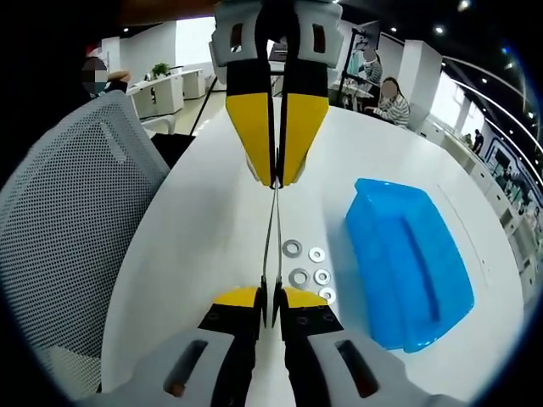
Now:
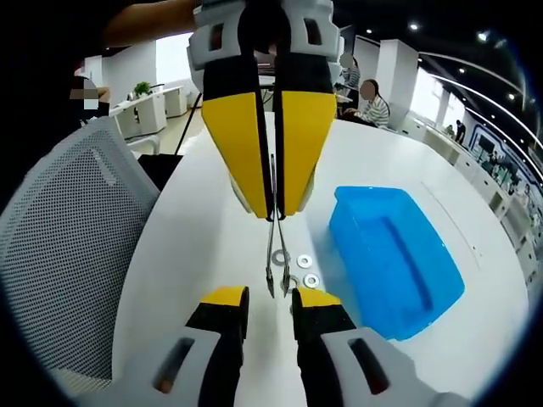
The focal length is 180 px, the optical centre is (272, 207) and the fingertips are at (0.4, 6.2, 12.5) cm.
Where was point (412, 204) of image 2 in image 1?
[431, 206]
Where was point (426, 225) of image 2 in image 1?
[443, 230]
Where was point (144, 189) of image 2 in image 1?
[154, 166]
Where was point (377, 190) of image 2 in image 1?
[398, 187]
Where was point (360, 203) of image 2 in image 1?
[379, 199]
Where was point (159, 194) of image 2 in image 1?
[169, 172]
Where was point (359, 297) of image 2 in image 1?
[369, 300]
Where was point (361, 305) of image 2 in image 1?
[370, 309]
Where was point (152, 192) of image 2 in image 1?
[162, 169]
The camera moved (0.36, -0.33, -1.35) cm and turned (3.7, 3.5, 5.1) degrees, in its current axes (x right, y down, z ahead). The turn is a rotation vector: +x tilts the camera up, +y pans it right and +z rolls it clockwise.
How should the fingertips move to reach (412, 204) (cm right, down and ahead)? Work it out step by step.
Match in image 1: (431, 206)
Lens distortion: too large to triangulate
Depth by eye ≈ 18.5 cm
Right of the camera ≈ 18.6 cm
Down from the camera ≈ -0.3 cm
From the fingertips = (right, down, depth) - fingertips = (18.6, -0.3, 18.5) - (0.4, 6.2, 12.5) = (18.2, -6.5, 6.0) cm
Between the fingers? no
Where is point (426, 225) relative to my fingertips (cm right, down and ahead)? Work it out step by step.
Match in image 1: (443, 230)
Lens distortion: too large to triangulate
Depth by eye ≈ 15.9 cm
Right of the camera ≈ 18.9 cm
Down from the camera ≈ 2.3 cm
From the fingertips = (right, down, depth) - fingertips = (18.9, 2.3, 15.9) - (0.4, 6.2, 12.5) = (18.5, -3.9, 3.4) cm
Between the fingers? no
